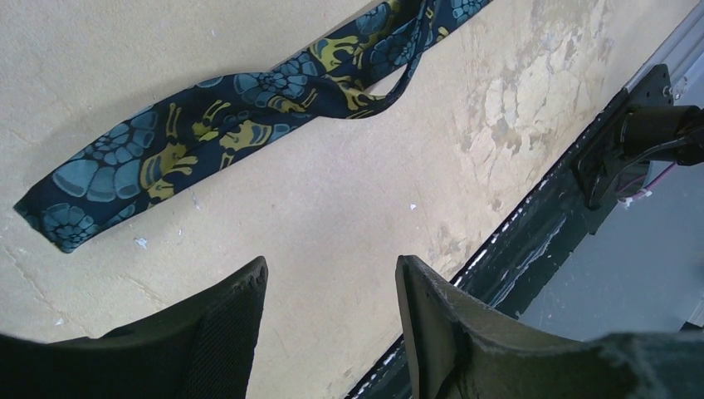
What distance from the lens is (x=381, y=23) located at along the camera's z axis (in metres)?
0.268

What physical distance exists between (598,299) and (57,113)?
61.6 cm

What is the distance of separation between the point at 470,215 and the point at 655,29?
0.360 m

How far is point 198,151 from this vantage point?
0.222 metres

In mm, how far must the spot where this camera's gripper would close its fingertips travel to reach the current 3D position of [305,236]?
133

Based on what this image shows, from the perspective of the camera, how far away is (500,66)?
336 mm

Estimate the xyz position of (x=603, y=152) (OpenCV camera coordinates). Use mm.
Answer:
(294, -60, 422)

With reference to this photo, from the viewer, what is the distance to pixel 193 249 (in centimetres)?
24.0

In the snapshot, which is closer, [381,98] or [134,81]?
[134,81]

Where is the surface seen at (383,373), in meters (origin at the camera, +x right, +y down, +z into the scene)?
(0.025, 0.164, 0.342)

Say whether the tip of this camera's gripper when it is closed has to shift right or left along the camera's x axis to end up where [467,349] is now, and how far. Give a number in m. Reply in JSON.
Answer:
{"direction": "right", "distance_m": 0.029}

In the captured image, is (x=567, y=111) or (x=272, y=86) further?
(x=567, y=111)

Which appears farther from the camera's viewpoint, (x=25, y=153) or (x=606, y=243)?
(x=606, y=243)

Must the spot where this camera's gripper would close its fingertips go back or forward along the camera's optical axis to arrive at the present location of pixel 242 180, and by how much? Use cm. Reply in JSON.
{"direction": "forward", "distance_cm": 9.8}

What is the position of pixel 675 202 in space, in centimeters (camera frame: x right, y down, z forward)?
(49.5, -0.1, 54.9)

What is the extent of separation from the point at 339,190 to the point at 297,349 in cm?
13.6

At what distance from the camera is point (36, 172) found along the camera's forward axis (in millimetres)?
194

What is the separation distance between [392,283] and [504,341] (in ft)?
0.877

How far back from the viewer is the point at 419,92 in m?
0.300

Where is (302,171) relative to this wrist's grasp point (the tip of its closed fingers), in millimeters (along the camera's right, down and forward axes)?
(-33, -48, 117)

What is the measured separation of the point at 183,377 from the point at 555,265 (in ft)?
1.497

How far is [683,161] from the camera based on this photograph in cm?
37.5

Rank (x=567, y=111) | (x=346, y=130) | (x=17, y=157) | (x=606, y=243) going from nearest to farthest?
(x=17, y=157) < (x=346, y=130) < (x=567, y=111) < (x=606, y=243)

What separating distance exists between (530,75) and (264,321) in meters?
0.341

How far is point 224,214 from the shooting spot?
24.5 cm

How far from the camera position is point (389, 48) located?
274 mm

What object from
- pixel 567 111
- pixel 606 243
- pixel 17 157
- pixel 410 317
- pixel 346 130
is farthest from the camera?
pixel 606 243
